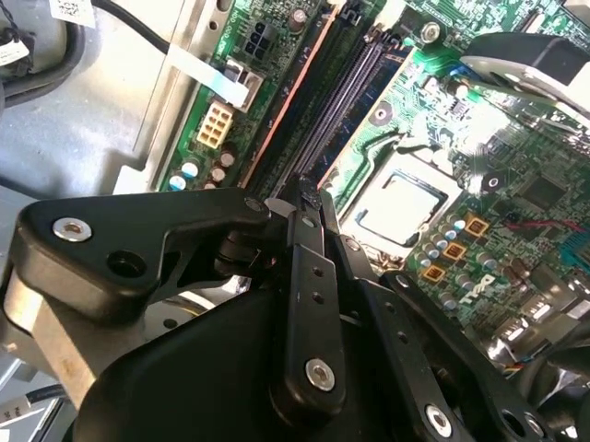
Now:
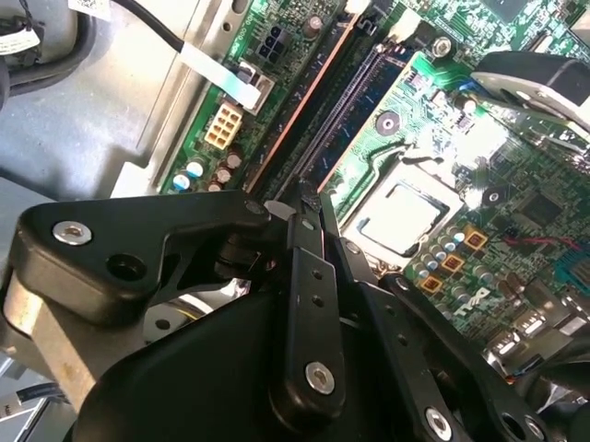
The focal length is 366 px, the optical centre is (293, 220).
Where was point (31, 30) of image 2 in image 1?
[19, 41]
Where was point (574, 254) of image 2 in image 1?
[580, 237]
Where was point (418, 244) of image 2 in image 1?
[418, 233]
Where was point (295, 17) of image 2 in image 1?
[280, 12]
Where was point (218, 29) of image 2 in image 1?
[204, 28]
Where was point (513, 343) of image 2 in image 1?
[522, 329]
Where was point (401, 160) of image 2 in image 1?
[396, 150]
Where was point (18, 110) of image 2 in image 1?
[16, 121]
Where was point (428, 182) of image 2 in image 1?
[425, 171]
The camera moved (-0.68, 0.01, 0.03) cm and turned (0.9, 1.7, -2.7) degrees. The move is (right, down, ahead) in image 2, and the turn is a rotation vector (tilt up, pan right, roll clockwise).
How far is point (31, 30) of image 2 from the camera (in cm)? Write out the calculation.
In image 1: (19, 41)
Lens distortion: small
With the camera's turn undone = (19, 41) rotated by (-0.9, -1.7, 2.7) degrees = (13, 31)
Parallax in x = 13 - 31 = -18 px
Pixels from centre = 13 - 293 = -280 px
Depth = (focal length · move right - pixels from centre · move ahead) / parallax = (366 · (-0.68) - (-280) · 0.03) / (-18) = (-248.88 - (-8.4)) / (-18) = -240.48 / (-18) = 13.4 cm
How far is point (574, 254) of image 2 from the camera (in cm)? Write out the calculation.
In image 1: (580, 237)
Lens distortion: small
With the camera's turn undone = (580, 237) rotated by (-0.9, -1.7, 2.7) degrees = (562, 255)
Parallax in x = 562 - 574 = -12 px
Pixels from centre = 562 - 293 = 269 px
Depth = (focal length · move right - pixels from centre · move ahead) / parallax = (366 · (-0.68) - 269 · 0.03) / (-12) = (-248.88 - 8.07) / (-12) = -256.95 / (-12) = 21.4 cm
